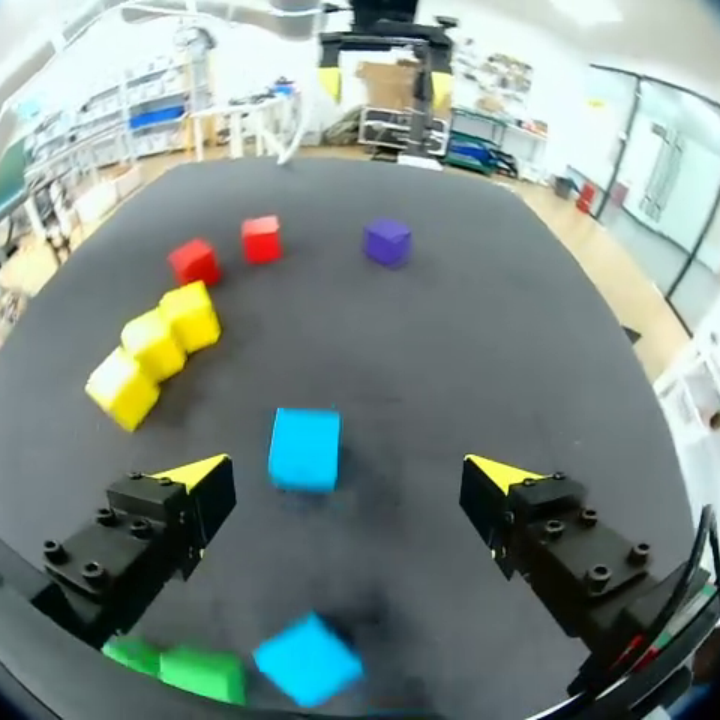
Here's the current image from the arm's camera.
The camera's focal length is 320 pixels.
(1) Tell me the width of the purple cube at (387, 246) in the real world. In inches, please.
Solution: 1.6 inches
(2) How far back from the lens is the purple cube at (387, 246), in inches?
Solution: 10.5 inches
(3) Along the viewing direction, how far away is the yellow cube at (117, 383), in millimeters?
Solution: 139 millimeters
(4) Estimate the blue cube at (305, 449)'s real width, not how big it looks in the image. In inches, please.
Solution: 1.2 inches
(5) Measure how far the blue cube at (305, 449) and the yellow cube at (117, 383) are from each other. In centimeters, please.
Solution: 11.3 centimeters
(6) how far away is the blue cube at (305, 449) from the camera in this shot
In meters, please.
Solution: 0.134 meters
